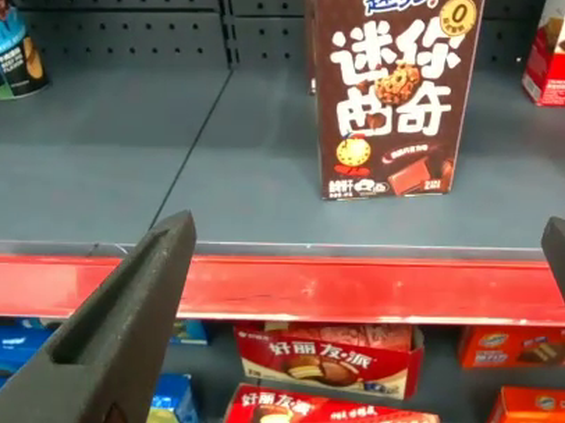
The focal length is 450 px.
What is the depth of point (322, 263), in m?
0.266
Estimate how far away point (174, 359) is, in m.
0.666
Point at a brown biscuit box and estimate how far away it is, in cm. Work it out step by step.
Location: (393, 39)
Edges: (317, 95), (466, 95)
Span in the image = 466 − 317 = 149 px
Physical span ≈ 8.8 cm
Depth = focal length × physical span / span in the image = 450 × 8.8 / 149 = 26.6 cm
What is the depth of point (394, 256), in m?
0.278
